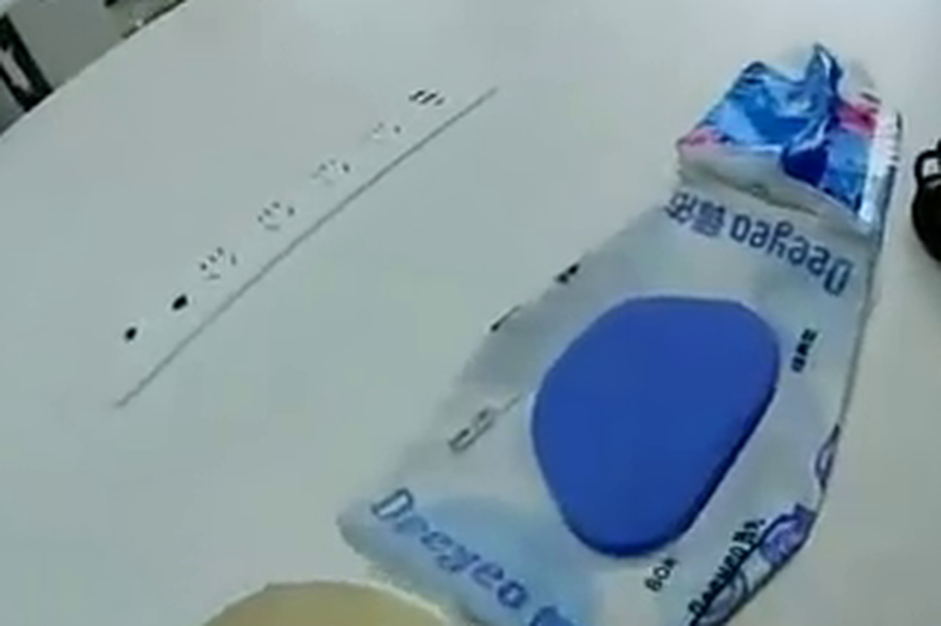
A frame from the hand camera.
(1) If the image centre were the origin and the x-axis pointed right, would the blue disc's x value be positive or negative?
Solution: positive
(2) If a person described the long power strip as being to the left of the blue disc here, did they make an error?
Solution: no
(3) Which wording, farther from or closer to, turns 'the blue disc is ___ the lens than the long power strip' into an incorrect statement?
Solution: farther from
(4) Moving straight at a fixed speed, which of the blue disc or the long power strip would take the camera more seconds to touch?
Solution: the long power strip
